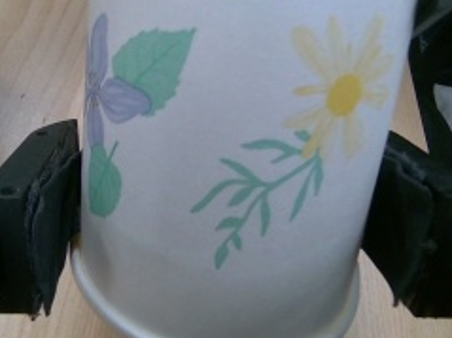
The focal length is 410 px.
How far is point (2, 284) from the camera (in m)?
0.073
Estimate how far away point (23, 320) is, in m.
0.151
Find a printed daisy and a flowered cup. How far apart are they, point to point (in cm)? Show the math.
Printed daisy: at (348, 70), depth ≈ 5.8 cm
Flowered cup: at (254, 8), depth ≈ 5.3 cm
Difference across the image ≈ 1.6 cm
Depth difference = 5.8 - 5.3 = 0.5 cm
Straight-line distance = sqrt(difference across the image^2 + depth difference^2) = sqrt(1.6^2 + 0.5^2) = 1.7 cm
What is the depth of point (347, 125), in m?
0.062
